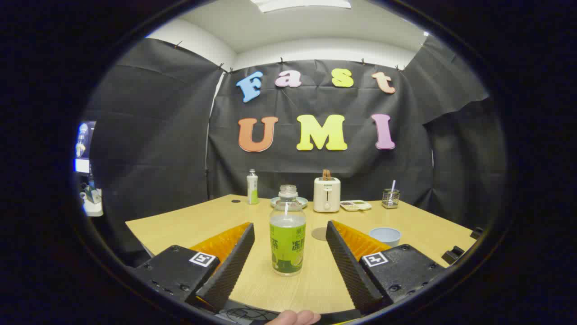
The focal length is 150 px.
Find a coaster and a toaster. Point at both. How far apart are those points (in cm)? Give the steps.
Coaster: at (319, 233), depth ≈ 39.0 cm
Toaster: at (327, 194), depth ≈ 60.6 cm
Gap across the image ≈ 11.6 cm
Depth gap = 60.6 - 39.0 = 21.6 cm
Total distance = sqrt(gap across the image^2 + depth gap^2) = sqrt(11.6^2 + 21.6^2) = 24.5 cm
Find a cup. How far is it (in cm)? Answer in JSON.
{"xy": [384, 236], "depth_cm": 21.4}
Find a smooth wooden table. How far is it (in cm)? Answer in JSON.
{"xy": [180, 225], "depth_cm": 32.5}
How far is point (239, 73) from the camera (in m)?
1.012
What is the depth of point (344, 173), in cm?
88.3
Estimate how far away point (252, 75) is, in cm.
100.8
